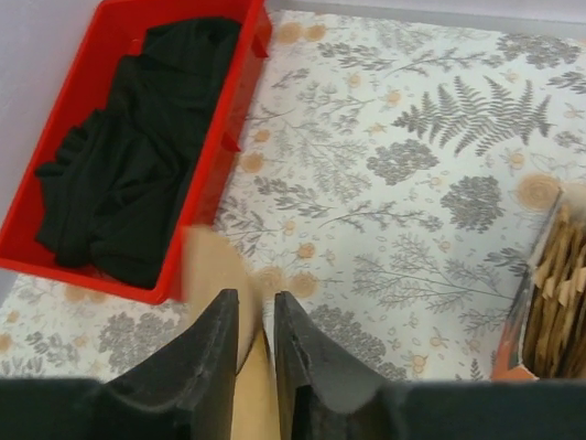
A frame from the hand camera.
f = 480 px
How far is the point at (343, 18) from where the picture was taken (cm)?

64.8 cm.

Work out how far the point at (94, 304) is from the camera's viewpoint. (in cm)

60.3 cm.

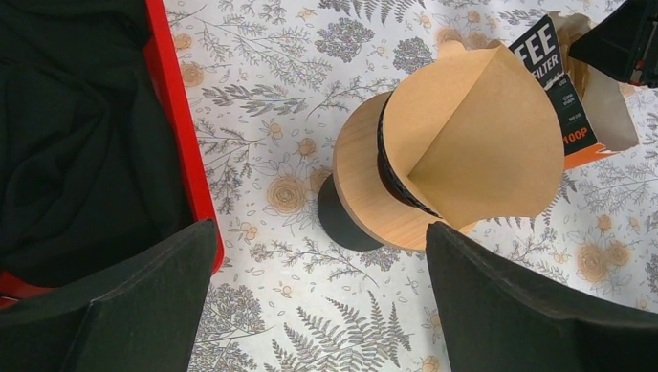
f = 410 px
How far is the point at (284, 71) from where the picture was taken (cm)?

44.8 cm.

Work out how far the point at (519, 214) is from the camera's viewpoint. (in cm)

21.8 cm.

